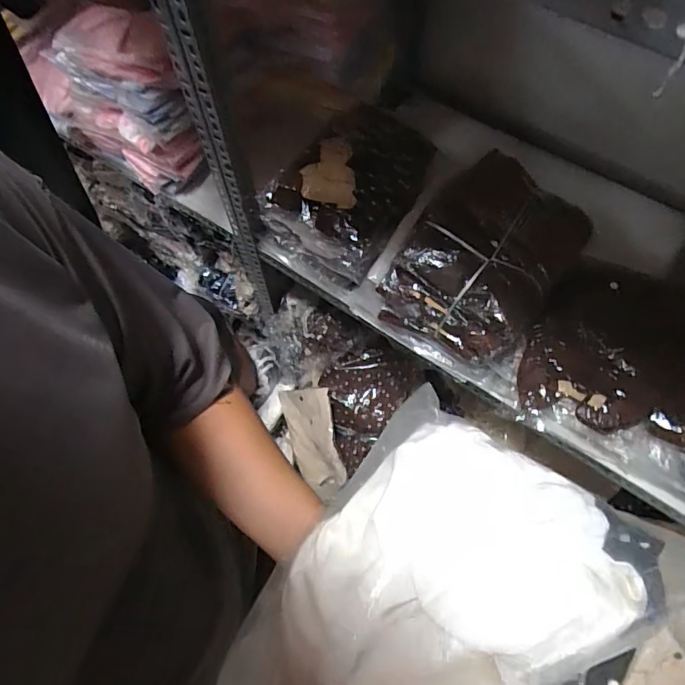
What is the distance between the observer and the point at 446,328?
762 mm

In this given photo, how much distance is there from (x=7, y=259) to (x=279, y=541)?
0.276 metres

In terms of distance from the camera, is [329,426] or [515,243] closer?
[515,243]

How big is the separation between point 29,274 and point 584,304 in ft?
2.953

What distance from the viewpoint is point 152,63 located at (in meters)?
0.927

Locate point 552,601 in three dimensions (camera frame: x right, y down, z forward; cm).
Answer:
(10.8, 13.2, 24.0)

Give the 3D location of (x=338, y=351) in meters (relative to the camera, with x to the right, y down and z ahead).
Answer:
(-0.009, 0.021, 1.125)

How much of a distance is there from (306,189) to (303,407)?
1.941 feet

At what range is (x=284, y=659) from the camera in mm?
293

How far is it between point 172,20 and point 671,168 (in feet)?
3.944

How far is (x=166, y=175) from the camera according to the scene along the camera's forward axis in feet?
3.535

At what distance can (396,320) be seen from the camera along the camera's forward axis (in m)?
0.824

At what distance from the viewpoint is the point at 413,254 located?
0.758 m

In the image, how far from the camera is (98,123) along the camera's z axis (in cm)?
108.9

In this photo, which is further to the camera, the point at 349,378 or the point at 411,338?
the point at 349,378

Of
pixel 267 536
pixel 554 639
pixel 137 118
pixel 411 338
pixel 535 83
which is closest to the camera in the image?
pixel 554 639

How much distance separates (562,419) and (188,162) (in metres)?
0.920

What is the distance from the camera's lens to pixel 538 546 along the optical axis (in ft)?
0.870

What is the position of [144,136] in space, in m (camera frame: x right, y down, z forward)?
(-0.419, -0.435, 0.995)

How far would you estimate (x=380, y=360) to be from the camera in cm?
117.6

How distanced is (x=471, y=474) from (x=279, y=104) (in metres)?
1.107

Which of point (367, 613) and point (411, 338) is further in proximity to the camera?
point (411, 338)

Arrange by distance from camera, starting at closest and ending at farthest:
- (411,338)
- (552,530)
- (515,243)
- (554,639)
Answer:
1. (554,639)
2. (552,530)
3. (515,243)
4. (411,338)
